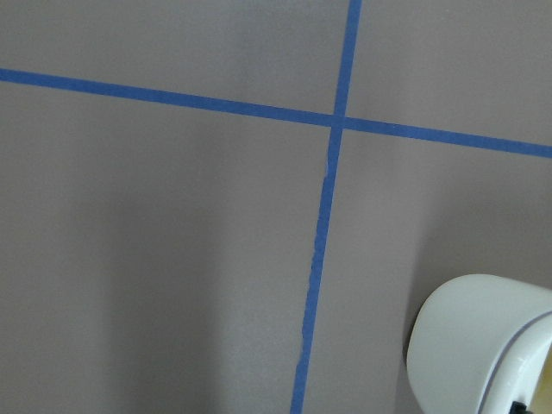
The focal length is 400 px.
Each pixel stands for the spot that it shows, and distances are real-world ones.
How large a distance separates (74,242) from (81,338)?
0.264 feet

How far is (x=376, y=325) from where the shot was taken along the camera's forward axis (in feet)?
1.120

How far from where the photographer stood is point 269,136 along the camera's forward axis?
33.1 cm

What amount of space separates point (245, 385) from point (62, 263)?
184 millimetres

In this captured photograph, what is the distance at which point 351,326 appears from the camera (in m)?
0.341

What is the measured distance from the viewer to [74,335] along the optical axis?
1.089ft

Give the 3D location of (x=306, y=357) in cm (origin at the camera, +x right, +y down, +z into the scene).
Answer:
(2.5, 13.0, 34.1)

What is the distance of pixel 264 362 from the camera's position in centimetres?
33.9

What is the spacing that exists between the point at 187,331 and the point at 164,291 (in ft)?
0.130

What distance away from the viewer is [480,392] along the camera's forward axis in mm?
220

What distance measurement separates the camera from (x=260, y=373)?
1.114ft

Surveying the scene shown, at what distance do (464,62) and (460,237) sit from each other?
0.148m

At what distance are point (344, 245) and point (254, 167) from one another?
101mm

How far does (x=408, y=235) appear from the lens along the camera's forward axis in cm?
33.9

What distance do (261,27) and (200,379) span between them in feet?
0.981

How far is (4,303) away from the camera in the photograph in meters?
0.329

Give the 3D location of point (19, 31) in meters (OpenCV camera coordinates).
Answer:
(-0.208, -0.141, 0.320)

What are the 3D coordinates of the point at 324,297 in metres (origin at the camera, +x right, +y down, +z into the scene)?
(0.040, 0.078, 0.339)
